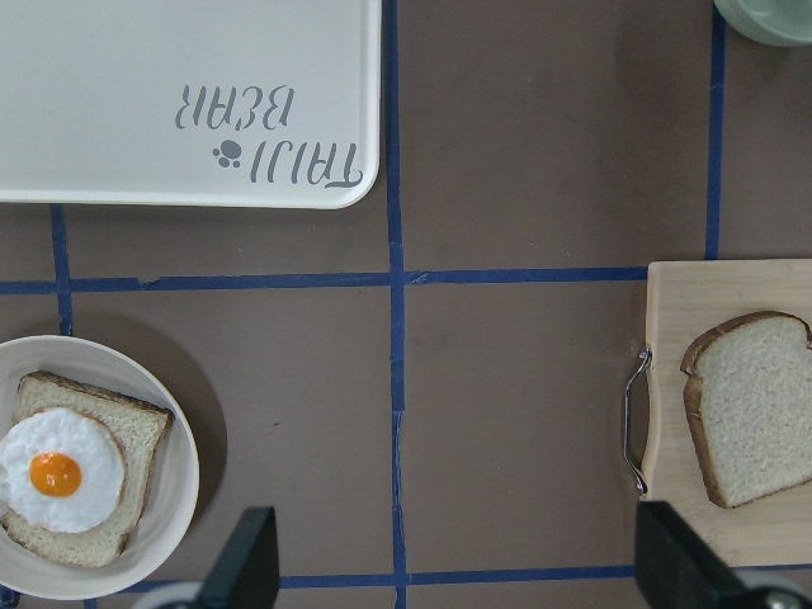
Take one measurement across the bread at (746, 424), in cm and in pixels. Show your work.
Actual size ~ 14.3 cm
Opposite edges: (746, 315), (746, 501)
Apparent size = 501 - 315 = 186 px
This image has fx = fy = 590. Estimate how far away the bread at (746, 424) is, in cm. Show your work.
Distance from the camera = focal length * actual size / apparent size = 590 * 14.3 / 186 = 45.4 cm
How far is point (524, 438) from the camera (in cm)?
45.4
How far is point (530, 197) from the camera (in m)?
0.432
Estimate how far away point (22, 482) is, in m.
0.416
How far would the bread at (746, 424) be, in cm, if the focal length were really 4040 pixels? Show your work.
Distance from the camera = focal length * actual size / apparent size = 4040 * 14.3 / 186 = 310.6 cm
